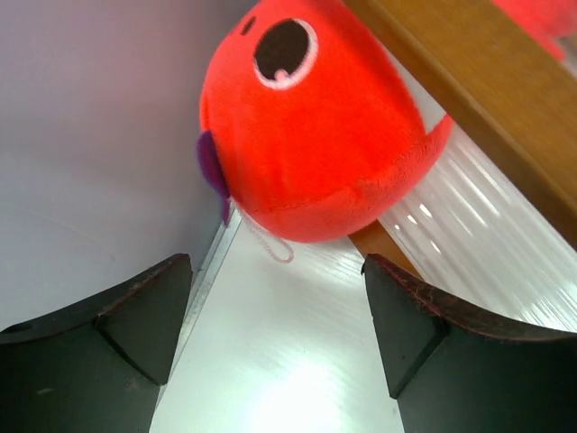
Input: How far into the scene is the purple tag, counting from the camera? Tell me briefly.
Output: It's about 5.1 inches away.
Input: Is the purple tag on the gripper's line, within 0.9 inches?
Output: No.
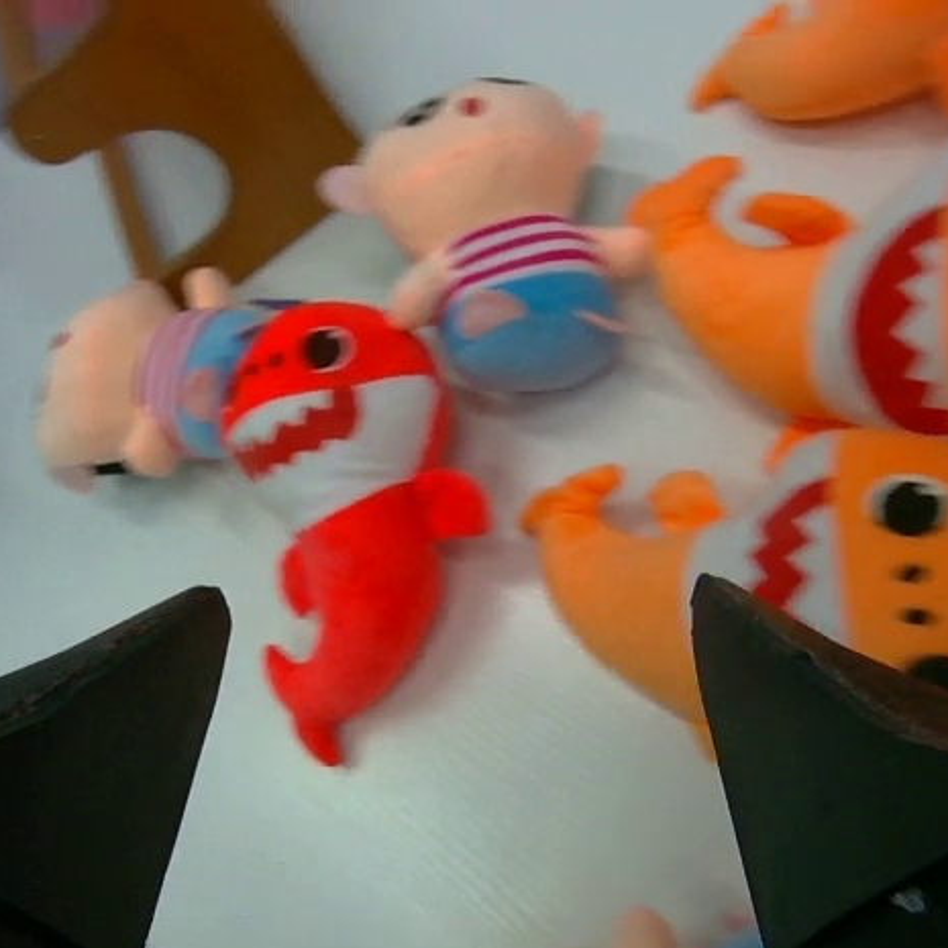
Input: How far into the scene is the red shark at 361,569, counting from the camera? Tell me briefly.
Output: It's about 14.0 inches away.
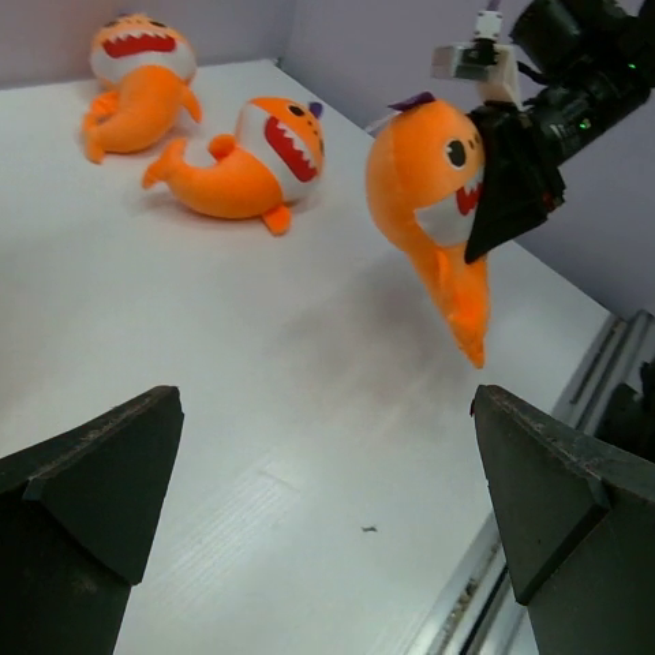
Input: How far into the scene is the purple tag at 420,98, counting from the camera? Tell me briefly.
Output: It's about 16.5 inches away.
